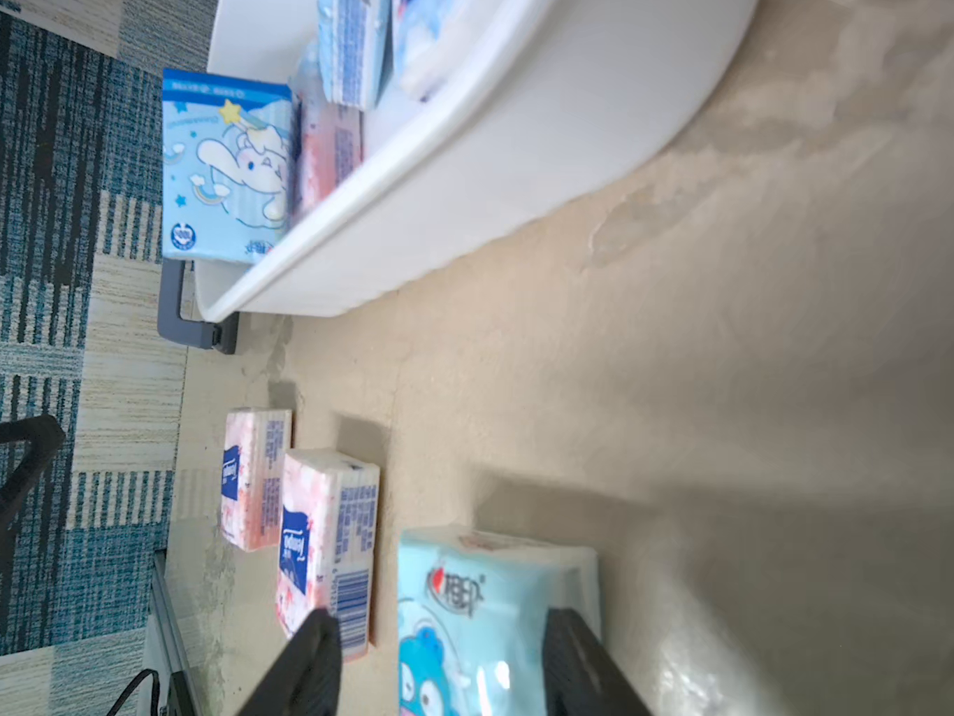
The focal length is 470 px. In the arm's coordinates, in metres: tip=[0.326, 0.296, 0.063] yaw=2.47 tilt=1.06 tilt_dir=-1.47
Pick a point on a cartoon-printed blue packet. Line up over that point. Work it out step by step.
Cartoon-printed blue packet: at (226, 119)
Going straight down, the gripper lands at: (513, 621)
Error right in the image ≈ -0.120 m
Error up in the image ≈ 0.172 m
Image right, in the arm's axes = (cos(yaw), sin(yaw)) = (cos(2.47), sin(2.47)) = (-0.783, 0.622)
Image up, in the arm's axes = (-sin(yaw), cos(yaw)) = (-0.622, -0.783)
Move = error right * image right + error up * image up = -0.120 * (-0.783, 0.622) + 0.172 * (-0.622, -0.783) = (-0.013, -0.209) m
New position = tip + move = (0.326, 0.296) + (-0.013, -0.209) = (0.313, 0.087) m
Length of the move = sqrt((-0.013)^2 + (-0.209)^2) = 0.209 m
Already lined up (within 0.02 m)? 0.209 >= 0.02, so no
